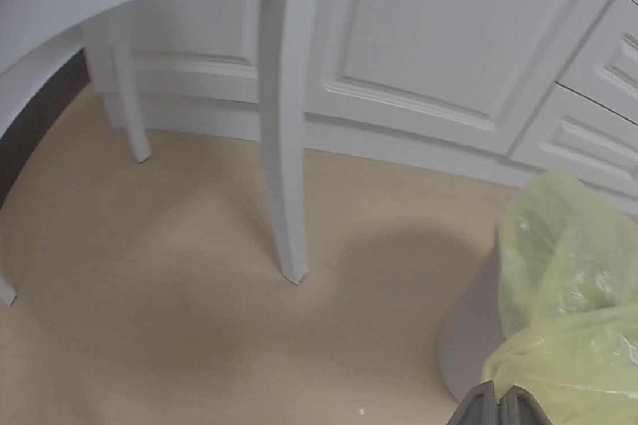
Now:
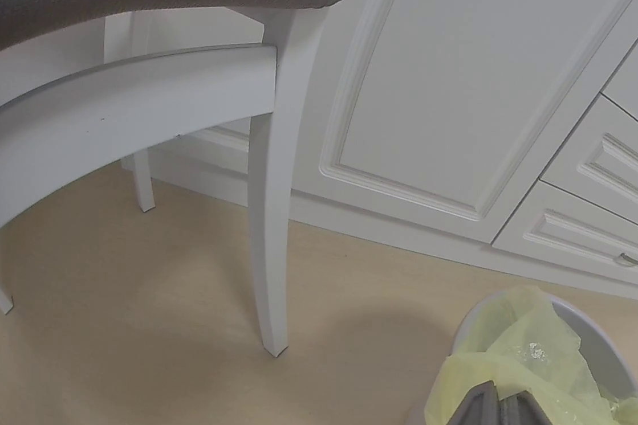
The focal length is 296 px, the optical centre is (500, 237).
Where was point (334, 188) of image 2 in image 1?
[340, 106]
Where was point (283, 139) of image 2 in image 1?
[299, 8]
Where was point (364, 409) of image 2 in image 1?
[393, 329]
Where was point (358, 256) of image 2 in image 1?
[370, 177]
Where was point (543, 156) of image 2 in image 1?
[560, 58]
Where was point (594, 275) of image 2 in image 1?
[610, 191]
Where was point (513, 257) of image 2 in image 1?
[529, 171]
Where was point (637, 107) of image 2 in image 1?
out of view
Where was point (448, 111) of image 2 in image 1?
[460, 10]
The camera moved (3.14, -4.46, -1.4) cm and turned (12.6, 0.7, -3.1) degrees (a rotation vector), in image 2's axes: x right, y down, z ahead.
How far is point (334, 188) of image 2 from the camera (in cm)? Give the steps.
In image 1: (340, 106)
Lens distortion: too large to triangulate
Estimated depth ≈ 45.6 cm
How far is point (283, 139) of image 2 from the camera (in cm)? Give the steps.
In image 1: (299, 8)
Lens distortion: too large to triangulate
Estimated depth ≈ 16.3 cm
